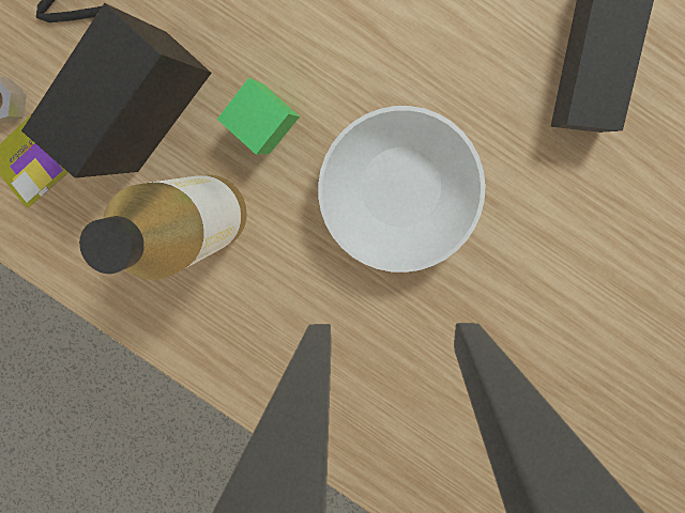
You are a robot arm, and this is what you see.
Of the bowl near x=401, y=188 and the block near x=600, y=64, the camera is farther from the bowl.
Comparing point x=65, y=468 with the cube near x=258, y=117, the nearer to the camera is the cube near x=258, y=117.
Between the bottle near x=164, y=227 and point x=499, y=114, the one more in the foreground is the bottle near x=164, y=227.
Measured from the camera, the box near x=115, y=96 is 0.319 meters away.
